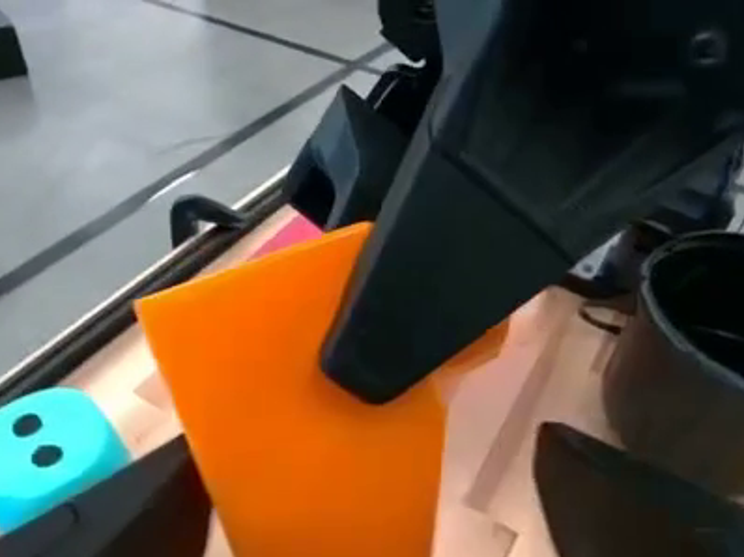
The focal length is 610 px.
Q: How far should you strafe to line up with the orange block at column 318, row 464? Answer in cm.
A: 1.1 cm to the left.
Q: Please tell me the depth of the orange block at column 318, row 464 as seen from the camera. Answer in cm.
A: 8.9 cm.
